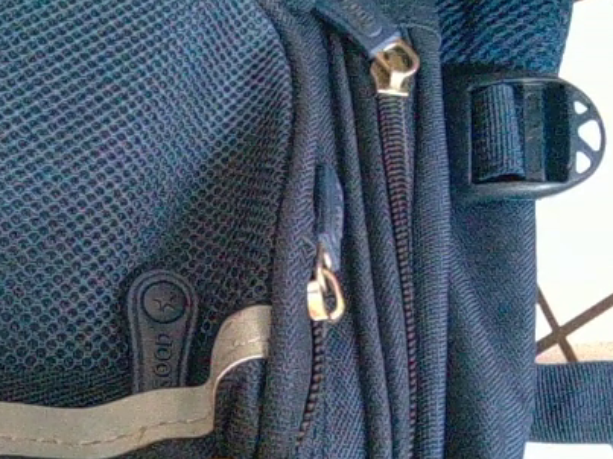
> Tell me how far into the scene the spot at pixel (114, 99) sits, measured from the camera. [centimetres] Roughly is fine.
12
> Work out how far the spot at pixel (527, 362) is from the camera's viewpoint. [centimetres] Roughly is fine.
14
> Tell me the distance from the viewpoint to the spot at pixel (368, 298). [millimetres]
126
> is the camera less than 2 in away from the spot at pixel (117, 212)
no
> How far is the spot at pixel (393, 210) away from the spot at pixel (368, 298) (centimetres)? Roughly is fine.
2
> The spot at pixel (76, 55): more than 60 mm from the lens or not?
yes
